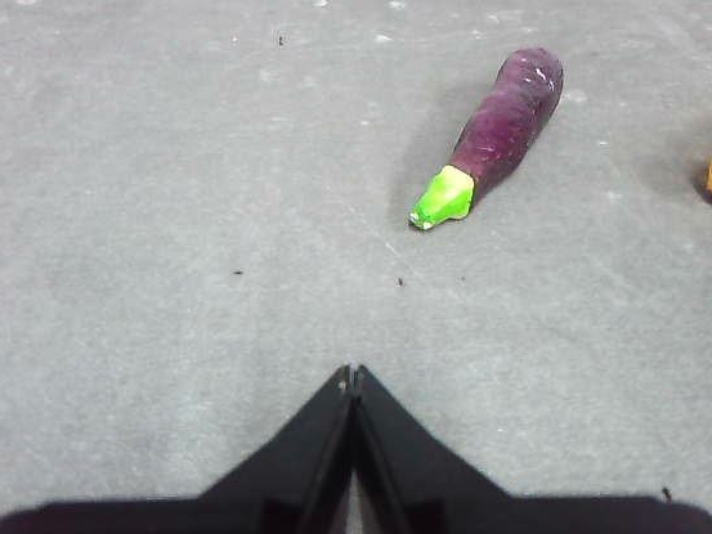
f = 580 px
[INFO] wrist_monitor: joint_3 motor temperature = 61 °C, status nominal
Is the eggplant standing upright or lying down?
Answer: Lying down
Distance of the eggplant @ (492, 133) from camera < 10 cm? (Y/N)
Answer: N
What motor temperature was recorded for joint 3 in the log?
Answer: The recorded motor temperature for joint 3 was 61 °C.
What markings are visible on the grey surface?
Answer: The grey surface has scattered dark specks and pale scuff marks.
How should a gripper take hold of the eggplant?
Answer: The gripper should close gently across the narrow width of its purple body.
